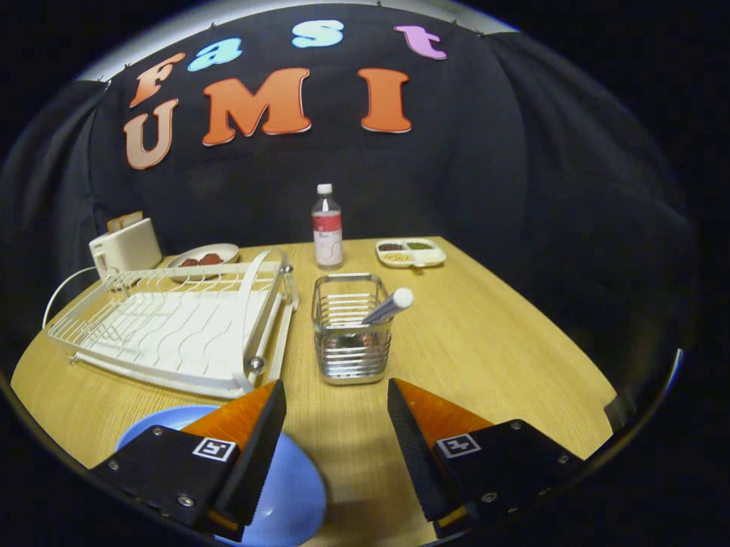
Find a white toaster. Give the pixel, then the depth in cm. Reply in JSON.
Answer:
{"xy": [126, 247], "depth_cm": 38.7}

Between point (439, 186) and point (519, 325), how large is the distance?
563 millimetres

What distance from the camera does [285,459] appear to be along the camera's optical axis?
0.132 meters

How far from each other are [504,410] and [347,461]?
165mm

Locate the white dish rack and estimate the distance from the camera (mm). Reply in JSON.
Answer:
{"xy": [178, 324], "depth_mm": 292}

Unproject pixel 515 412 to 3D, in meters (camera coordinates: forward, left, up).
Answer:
(0.183, -0.164, -0.160)

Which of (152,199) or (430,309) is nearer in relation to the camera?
(430,309)

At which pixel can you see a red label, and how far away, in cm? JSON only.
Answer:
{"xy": [326, 227], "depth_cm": 45.9}

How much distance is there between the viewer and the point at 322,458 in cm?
15.0

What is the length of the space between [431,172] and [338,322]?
0.638 meters

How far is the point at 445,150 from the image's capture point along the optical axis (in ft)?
2.172

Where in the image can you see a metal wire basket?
[350,328]

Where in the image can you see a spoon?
[388,306]

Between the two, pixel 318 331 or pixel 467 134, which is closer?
pixel 318 331

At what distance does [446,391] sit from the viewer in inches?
8.85

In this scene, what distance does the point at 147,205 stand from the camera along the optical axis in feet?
1.963

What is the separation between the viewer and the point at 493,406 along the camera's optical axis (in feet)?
0.649

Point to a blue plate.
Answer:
[289,494]

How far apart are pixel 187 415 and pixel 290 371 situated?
0.427ft

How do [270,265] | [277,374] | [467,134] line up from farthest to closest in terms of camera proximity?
[467,134] > [270,265] > [277,374]

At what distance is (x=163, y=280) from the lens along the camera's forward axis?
0.446 metres

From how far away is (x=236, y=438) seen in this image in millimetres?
66

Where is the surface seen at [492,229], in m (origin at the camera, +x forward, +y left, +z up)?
(0.800, -0.460, 0.181)
